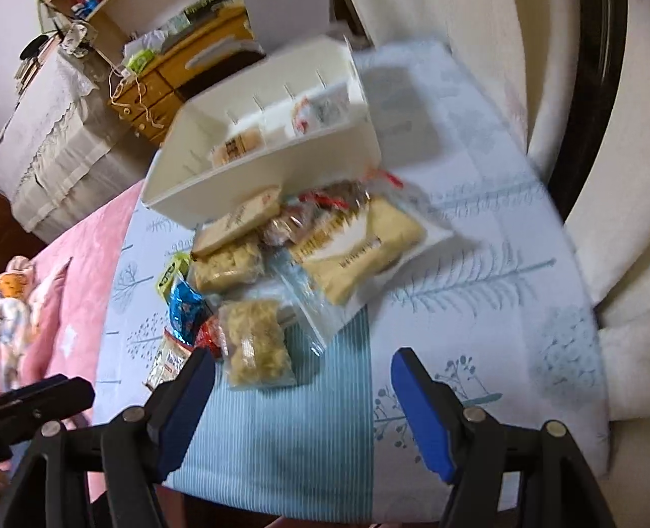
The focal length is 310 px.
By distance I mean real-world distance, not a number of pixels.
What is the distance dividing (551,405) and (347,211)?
254 mm

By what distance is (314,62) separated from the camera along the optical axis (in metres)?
0.411

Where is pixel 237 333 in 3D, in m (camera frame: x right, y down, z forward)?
(-0.079, 0.064, 0.270)

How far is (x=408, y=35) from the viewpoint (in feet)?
1.504

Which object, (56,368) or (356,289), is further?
(56,368)

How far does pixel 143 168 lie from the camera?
1.415 metres

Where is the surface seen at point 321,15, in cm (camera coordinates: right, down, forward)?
(0.5, -66.6, 63.1)

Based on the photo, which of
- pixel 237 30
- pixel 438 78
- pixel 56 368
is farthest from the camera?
pixel 237 30

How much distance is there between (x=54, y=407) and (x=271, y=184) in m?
0.300

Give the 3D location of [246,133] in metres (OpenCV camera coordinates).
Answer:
(-0.110, -0.189, 0.406)

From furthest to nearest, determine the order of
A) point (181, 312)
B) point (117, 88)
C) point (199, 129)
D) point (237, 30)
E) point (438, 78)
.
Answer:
1. point (117, 88)
2. point (237, 30)
3. point (199, 129)
4. point (438, 78)
5. point (181, 312)

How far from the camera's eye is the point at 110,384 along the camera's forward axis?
1.207ft

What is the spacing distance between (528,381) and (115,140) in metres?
1.774

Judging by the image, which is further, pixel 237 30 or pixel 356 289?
pixel 237 30

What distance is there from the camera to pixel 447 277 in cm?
26.3

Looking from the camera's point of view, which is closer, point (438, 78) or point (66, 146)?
point (438, 78)

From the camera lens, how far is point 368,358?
0.259 m

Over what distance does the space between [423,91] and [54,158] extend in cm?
187.5

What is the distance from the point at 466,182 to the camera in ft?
0.968

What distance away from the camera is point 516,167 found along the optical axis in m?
0.279

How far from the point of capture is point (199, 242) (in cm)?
34.2

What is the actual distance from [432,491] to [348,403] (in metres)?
0.109

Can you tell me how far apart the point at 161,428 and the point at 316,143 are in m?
0.272
